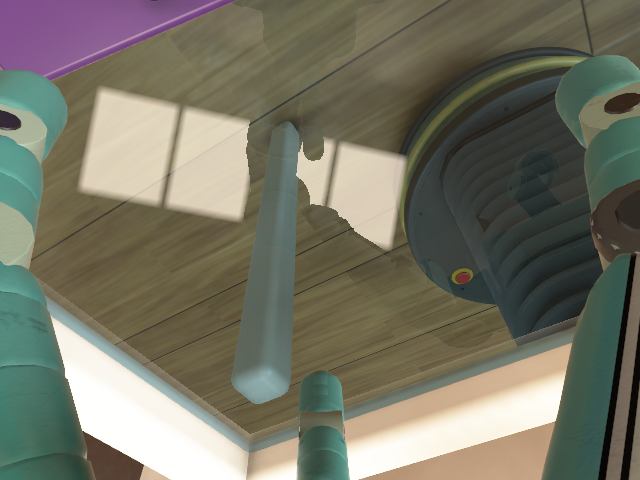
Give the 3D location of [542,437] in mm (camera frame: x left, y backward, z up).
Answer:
(-785, -1510, -697)

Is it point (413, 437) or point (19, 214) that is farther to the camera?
point (413, 437)

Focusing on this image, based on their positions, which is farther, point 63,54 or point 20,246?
point 63,54

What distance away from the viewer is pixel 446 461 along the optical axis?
1623mm

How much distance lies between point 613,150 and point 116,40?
8.16 inches

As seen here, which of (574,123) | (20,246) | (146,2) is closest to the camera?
(20,246)

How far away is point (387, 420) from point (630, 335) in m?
0.38

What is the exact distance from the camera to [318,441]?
14.7 cm

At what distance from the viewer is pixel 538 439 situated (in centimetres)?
151.2

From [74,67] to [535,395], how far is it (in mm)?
389

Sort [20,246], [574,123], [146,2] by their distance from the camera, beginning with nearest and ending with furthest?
[20,246], [574,123], [146,2]

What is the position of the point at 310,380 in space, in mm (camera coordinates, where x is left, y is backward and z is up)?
(4, -177, -58)

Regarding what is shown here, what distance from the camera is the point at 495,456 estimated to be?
1547mm

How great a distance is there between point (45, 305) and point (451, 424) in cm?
37.1

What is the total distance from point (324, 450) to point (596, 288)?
10.8cm

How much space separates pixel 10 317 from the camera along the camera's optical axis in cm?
5.9

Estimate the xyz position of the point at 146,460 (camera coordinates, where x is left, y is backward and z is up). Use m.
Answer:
(0.158, -0.389, -0.200)

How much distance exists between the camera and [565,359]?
35.0cm

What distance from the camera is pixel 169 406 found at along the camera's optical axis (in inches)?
15.24

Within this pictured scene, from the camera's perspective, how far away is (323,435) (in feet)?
0.49

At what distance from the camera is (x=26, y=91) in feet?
0.32

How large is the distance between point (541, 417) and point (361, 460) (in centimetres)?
16.3

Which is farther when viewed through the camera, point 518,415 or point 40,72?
point 518,415
